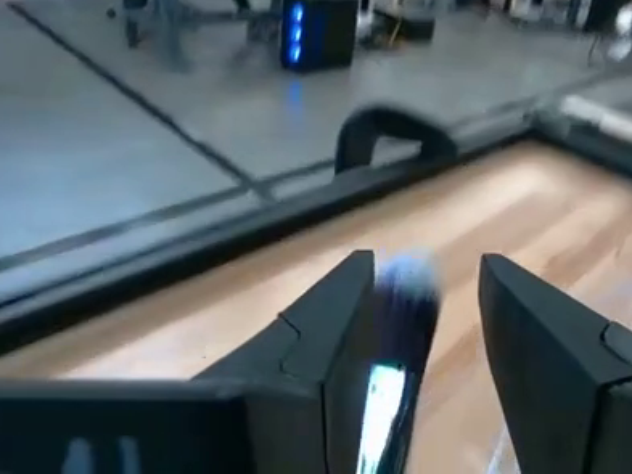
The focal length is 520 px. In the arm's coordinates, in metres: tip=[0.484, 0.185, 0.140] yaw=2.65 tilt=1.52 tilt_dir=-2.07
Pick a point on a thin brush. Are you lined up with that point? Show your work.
Thin brush: pixel (398, 314)
Where the gripper would land if lowered straight down: (425, 329)
Gap right in the picture ≈ -0.007 m
Gap up in the picture ≈ 0.002 m
Picture right, in the arm's axes = (cos(yaw), sin(yaw)) = (cos(2.65), sin(2.65)) = (-0.882, 0.472)
Picture up, in the arm's axes = (-sin(yaw), cos(yaw)) = (-0.472, -0.882)
Move = gap right × picture right + gap up × picture up = -0.007 × (-0.882, 0.472) + 0.002 × (-0.472, -0.882) = (0.005, -0.005) m
New position = tip + move = (0.484, 0.185) + (0.005, -0.005) = (0.489, 0.180) m
Distance to move = √(0.005² + (-0.005)²) = 0.007 m
Lined up (within 0.02 m)? 0.007 < 0.02, so yes
